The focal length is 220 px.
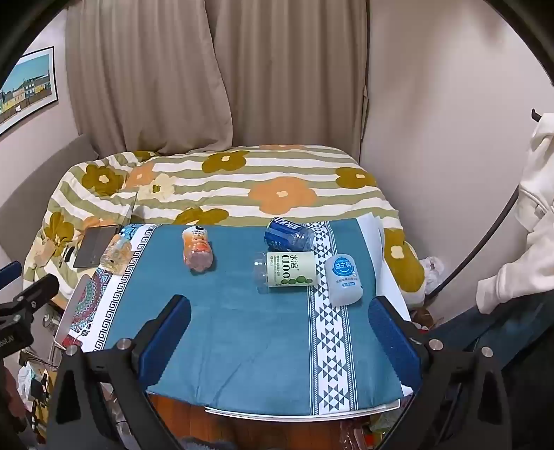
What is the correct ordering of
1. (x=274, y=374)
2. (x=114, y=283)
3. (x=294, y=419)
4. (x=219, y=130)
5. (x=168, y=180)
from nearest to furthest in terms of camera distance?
(x=294, y=419) < (x=274, y=374) < (x=114, y=283) < (x=168, y=180) < (x=219, y=130)

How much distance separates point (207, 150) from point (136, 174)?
19.97 inches

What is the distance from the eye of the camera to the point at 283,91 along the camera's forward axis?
1.24 meters

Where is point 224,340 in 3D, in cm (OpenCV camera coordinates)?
(-8.6, 18.8, 31.0)

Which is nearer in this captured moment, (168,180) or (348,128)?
(168,180)

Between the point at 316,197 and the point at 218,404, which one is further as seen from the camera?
the point at 316,197

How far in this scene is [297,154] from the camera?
1.21 m

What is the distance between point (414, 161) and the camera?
840 mm

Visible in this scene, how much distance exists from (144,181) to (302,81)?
46.45 inches

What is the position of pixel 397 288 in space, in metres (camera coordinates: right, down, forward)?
(0.201, 0.103, 0.308)

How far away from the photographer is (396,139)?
95.3 cm

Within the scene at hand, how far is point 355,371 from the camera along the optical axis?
0.26 metres

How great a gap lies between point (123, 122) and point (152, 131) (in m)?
0.25

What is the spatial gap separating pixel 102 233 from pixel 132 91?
3.396 ft

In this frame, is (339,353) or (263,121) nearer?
(339,353)

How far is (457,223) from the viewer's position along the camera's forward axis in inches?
23.22

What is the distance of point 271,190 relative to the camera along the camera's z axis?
0.96 m

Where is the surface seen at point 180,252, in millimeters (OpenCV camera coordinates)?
(-220, 60, 457)

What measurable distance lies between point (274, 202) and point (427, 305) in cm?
82.6

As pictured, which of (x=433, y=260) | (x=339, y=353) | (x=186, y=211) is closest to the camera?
(x=339, y=353)

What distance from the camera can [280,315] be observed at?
347 mm

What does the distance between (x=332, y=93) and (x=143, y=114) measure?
4.398ft

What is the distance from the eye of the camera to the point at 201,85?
109.2 centimetres
